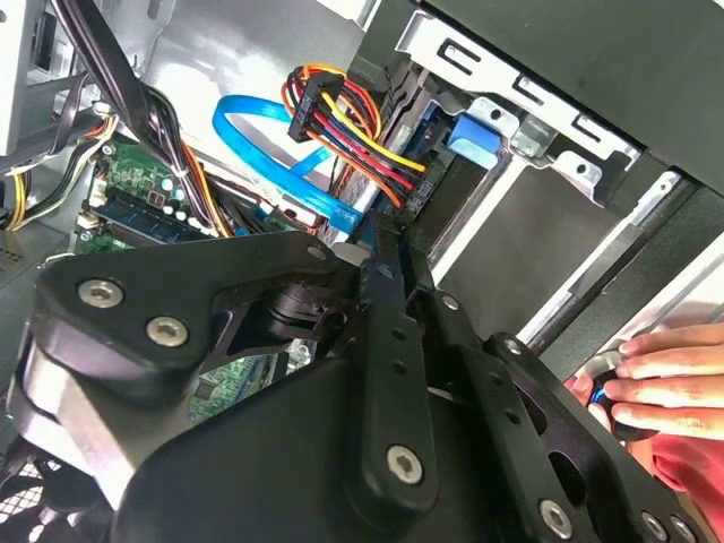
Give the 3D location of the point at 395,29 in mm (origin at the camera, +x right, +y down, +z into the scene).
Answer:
(10, -66, 122)

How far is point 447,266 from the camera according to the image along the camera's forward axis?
174mm

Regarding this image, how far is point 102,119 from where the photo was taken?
26.4 cm

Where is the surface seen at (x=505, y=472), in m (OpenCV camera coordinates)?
(0.023, 0.032, 0.070)

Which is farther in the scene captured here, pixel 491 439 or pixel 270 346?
pixel 270 346

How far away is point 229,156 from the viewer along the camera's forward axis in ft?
1.02

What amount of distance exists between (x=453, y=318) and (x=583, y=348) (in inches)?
3.15

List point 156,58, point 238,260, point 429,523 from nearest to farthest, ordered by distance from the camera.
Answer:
point 429,523, point 238,260, point 156,58

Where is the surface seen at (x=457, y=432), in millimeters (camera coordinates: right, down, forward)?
(18, 30, 83)

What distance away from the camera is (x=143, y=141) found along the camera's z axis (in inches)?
8.90

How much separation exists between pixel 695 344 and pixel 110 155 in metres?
0.46

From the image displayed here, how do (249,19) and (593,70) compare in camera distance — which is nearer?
(593,70)

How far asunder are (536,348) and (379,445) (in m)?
0.13

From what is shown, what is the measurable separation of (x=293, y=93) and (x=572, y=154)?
99 mm

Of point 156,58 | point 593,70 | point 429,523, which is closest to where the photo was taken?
point 429,523

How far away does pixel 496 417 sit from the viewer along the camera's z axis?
0.08m

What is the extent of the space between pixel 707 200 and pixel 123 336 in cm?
16.5

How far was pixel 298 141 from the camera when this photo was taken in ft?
0.52

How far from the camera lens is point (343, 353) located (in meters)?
0.09

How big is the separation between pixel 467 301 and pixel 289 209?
4.78 inches

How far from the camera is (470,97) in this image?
0.466ft

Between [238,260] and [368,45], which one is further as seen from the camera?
[368,45]

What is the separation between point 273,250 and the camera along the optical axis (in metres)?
0.10
